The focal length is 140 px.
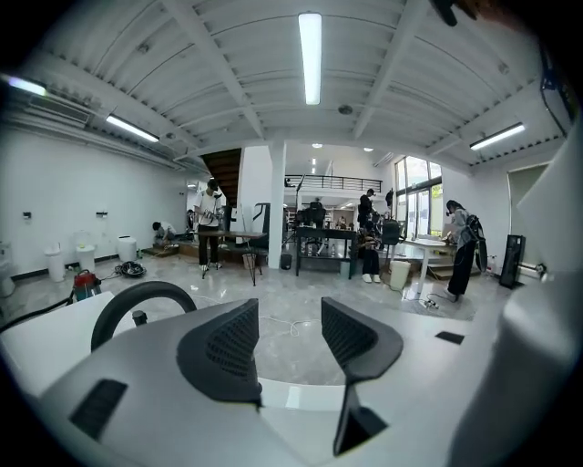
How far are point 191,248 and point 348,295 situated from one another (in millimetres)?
3592

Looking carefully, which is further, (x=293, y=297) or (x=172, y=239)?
(x=172, y=239)

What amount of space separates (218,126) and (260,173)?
153.7cm

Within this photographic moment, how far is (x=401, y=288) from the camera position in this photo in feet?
5.971

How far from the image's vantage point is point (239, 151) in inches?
129.73

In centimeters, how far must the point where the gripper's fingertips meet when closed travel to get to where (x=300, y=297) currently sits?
180.6

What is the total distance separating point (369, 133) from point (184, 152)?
4721mm

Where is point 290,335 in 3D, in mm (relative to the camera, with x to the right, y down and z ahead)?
(-8, 908, 1043)

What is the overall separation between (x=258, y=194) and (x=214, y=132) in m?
1.883

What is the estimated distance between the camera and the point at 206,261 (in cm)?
239.9

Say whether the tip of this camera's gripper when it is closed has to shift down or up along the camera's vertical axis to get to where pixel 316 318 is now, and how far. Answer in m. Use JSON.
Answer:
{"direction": "down", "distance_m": 0.861}

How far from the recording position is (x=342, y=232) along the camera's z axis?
2301mm

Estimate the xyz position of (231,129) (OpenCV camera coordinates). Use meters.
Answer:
(-1.316, -2.293, 2.498)

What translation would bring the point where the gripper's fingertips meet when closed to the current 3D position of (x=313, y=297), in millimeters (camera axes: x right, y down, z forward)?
(296, 826, 1609)

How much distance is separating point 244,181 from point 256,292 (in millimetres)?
2471

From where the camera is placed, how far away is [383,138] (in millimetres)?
2327

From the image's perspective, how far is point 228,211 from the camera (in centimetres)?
400.9

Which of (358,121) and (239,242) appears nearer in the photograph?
(358,121)

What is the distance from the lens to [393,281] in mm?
1925

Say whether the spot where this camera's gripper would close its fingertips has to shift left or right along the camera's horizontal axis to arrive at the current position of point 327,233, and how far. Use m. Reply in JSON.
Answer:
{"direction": "right", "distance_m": 0.627}

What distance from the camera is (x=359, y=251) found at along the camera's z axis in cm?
262.0

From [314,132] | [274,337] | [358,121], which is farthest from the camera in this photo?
[314,132]

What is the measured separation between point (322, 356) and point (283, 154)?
10.624 feet

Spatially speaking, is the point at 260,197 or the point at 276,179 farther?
the point at 260,197

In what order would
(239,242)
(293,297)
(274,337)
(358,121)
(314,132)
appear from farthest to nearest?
(239,242) → (314,132) → (358,121) → (293,297) → (274,337)

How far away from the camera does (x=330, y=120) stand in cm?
218.9

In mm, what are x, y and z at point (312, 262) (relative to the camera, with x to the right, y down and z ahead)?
(490, 678, 3016)
